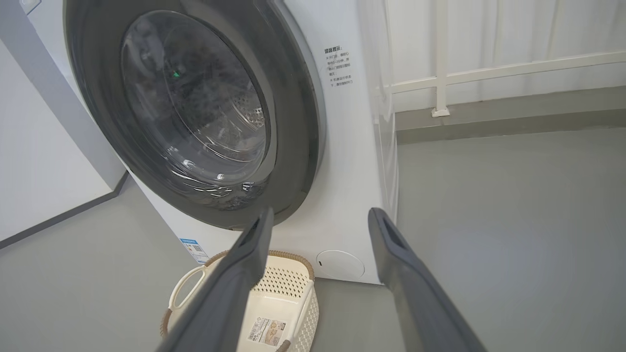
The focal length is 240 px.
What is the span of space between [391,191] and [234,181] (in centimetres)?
32.6

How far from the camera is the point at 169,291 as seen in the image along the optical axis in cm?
68.9

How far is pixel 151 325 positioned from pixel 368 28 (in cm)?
81.2

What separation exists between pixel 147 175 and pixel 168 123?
0.12 m

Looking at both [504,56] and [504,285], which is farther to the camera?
[504,56]

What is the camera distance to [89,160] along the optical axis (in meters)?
1.39

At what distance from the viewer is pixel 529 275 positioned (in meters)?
0.46

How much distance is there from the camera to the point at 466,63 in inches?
37.42

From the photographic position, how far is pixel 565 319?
1.260 ft

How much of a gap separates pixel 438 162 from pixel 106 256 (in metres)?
1.36

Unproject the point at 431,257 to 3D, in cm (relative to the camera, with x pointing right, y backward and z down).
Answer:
(28.3, -56.3, 19.2)

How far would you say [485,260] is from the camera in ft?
1.71

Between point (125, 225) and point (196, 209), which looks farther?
point (125, 225)

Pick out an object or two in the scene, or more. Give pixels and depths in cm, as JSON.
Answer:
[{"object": "door", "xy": [293, 122], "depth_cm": 31.4}]

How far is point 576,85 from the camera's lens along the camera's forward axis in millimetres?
923

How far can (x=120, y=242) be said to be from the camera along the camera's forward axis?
100.4 centimetres

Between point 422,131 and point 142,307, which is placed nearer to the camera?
point 142,307

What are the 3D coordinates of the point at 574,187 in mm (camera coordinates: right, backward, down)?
(727, -626, 28)
